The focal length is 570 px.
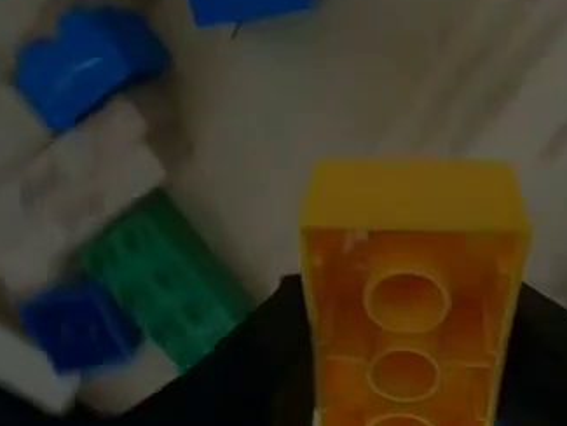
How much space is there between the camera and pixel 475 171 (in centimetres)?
8.5

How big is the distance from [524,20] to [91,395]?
0.229 m

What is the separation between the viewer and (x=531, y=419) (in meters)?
0.079

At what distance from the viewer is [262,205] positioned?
0.208 meters

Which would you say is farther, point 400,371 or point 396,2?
point 396,2

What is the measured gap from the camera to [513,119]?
0.178 m

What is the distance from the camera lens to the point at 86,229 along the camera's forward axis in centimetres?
19.6

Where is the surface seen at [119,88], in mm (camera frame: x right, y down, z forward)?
(-47, -36, 172)

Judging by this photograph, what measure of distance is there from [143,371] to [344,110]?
140 mm

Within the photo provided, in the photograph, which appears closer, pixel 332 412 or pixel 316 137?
pixel 332 412

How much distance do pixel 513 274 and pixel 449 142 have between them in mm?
116

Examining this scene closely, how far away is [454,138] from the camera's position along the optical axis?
0.606 feet

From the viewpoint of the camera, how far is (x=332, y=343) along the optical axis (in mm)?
89

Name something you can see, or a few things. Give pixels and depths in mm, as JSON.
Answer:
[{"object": "yellow brick", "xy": [410, 325], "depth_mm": 82}]

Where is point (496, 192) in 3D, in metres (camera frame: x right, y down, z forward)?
(0.032, -0.003, 0.081)

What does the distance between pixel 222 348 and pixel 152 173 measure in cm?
11.6

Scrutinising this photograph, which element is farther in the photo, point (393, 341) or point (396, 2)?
point (396, 2)

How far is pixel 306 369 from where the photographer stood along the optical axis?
0.079 metres
